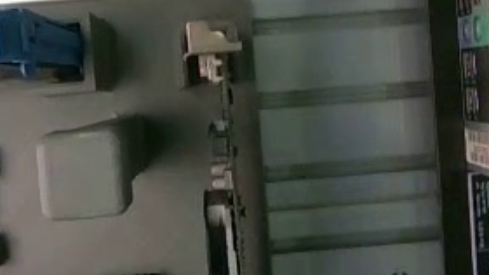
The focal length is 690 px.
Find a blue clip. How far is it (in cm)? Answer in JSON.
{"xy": [21, 39], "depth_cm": 21.9}
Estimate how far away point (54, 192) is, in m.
0.225
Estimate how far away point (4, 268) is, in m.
0.365
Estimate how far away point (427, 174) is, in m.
0.372
